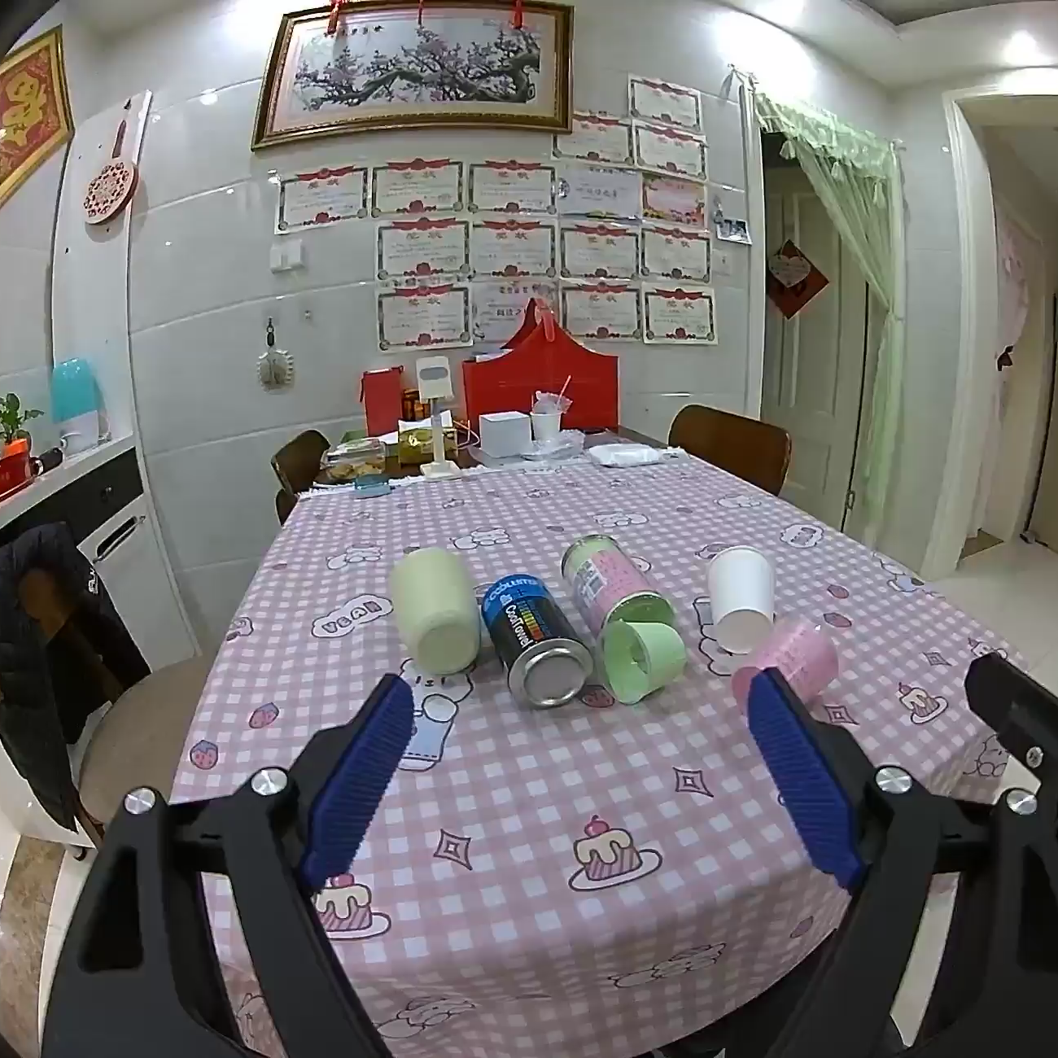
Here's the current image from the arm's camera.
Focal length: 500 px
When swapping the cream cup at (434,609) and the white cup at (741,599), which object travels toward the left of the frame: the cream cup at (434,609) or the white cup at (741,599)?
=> the white cup
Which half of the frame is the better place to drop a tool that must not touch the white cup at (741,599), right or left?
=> left
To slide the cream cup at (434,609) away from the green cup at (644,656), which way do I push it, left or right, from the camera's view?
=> left
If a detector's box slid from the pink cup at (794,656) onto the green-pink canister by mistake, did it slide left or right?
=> left
